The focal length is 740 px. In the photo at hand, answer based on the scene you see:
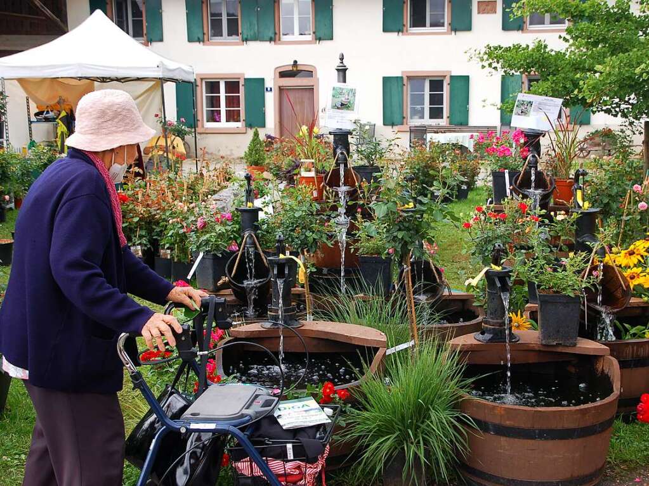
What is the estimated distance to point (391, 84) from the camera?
19.7m

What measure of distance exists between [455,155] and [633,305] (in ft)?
26.2

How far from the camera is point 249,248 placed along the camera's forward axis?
4.74 metres

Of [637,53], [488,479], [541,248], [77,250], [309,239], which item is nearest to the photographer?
[77,250]

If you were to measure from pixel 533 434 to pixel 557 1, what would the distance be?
17.8 feet

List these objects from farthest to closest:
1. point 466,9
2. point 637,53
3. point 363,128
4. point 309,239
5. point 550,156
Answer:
point 466,9, point 363,128, point 550,156, point 637,53, point 309,239

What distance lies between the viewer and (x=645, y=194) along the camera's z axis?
233 inches

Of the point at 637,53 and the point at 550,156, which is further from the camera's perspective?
the point at 550,156

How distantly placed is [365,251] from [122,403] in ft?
6.48

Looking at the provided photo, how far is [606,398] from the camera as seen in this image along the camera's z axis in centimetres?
313

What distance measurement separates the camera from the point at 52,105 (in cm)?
1412

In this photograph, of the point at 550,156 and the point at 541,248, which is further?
the point at 550,156

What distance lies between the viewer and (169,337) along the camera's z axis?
87.9 inches

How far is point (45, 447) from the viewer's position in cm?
253

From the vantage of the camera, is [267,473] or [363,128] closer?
[267,473]

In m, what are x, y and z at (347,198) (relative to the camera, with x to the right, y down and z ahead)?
(0.19, -0.36, 5.91)

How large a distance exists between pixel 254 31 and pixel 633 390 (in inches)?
693

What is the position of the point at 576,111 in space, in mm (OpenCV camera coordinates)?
(6417, -3362, 18750)

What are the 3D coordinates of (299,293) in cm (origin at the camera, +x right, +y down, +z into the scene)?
(-16, 33, 479)

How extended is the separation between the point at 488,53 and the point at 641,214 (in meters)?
2.84

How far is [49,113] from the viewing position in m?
15.4

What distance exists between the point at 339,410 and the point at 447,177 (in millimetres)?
2663

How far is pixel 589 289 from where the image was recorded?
162 inches
